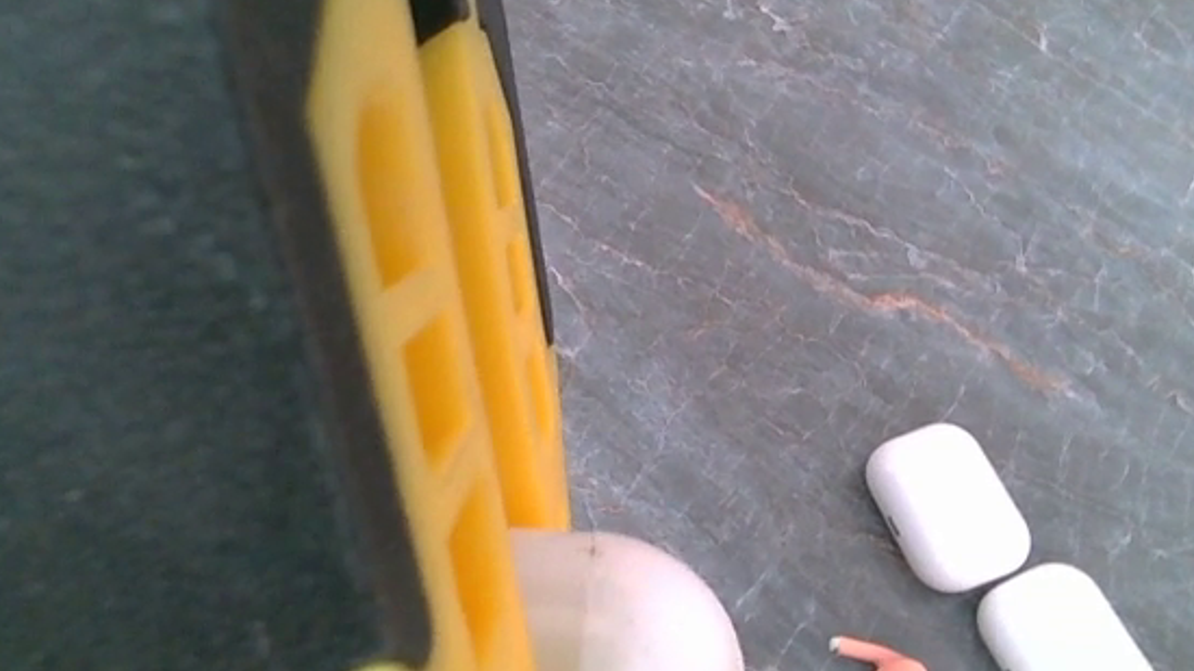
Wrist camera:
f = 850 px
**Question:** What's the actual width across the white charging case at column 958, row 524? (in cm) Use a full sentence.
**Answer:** The white charging case at column 958, row 524 is approximately 4.3 cm in width.

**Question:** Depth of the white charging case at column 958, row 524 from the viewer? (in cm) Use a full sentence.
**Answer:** The white charging case at column 958, row 524 is at a depth of 29.9 cm.

